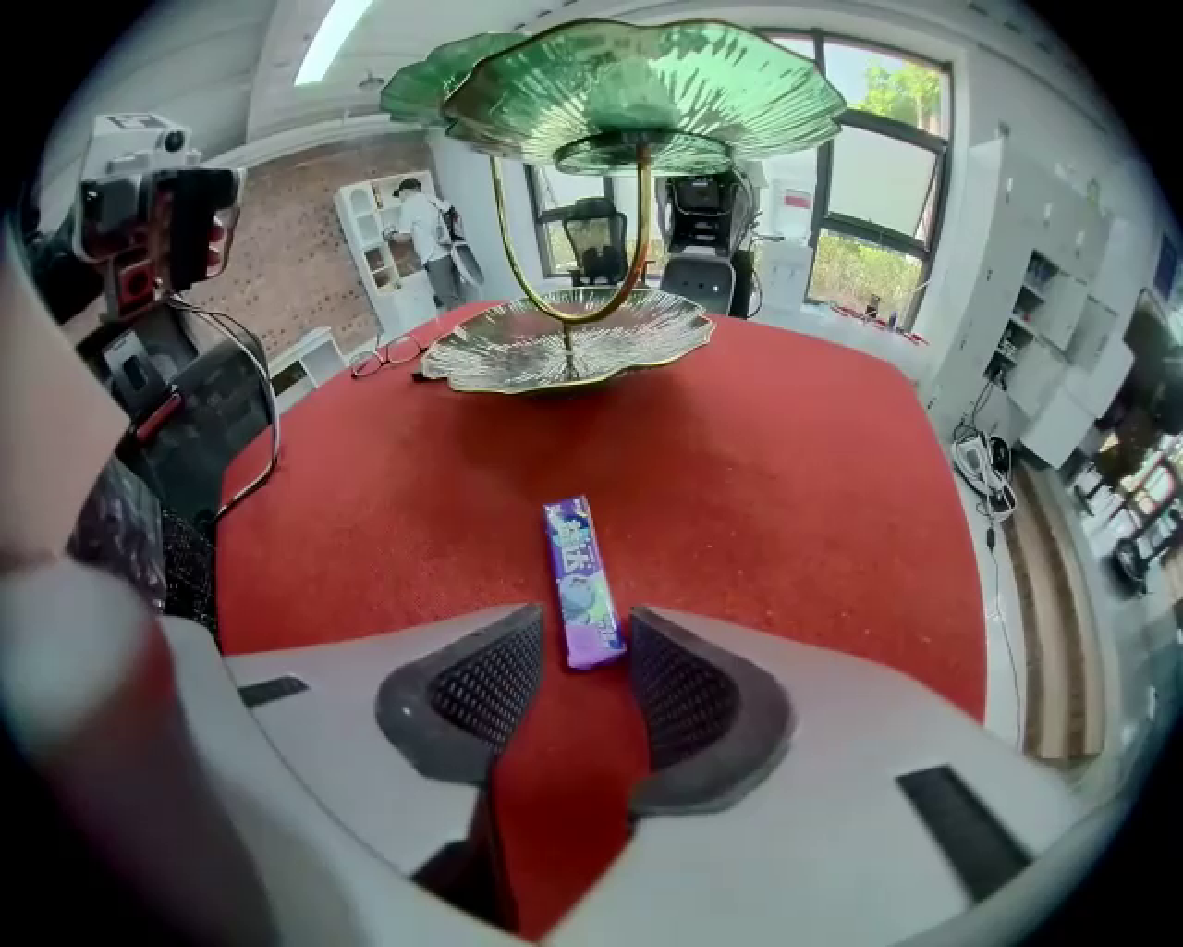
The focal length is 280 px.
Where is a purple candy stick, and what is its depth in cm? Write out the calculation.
Location: (583, 578)
Edges: (556, 588), (607, 578)
Size in the image = √((607 − 556)² + (588 − 578)²) = 52 px
Actual size ≈ 2.1 cm
Depth = focal length × actual size / size in the image = 280 × 2.1 / 52 = 11.3 cm
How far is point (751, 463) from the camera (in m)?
0.155
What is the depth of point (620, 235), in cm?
192.0
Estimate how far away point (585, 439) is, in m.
0.186
